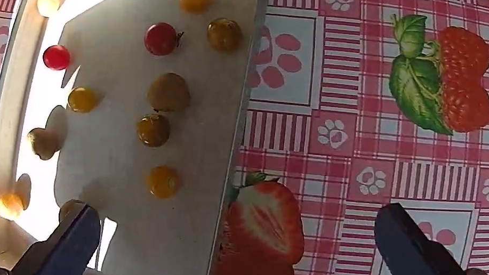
Question: Width across the brown round fruit at (168, 94), please. Use millimeters. Roughly is fine. Format: JSON
Answer: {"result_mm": 27}

Question: How far does the brown round fruit at (168, 94) lie from the point of view of this shot, in millimeters? Roughly is fine. Format: JSON
Answer: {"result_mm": 204}

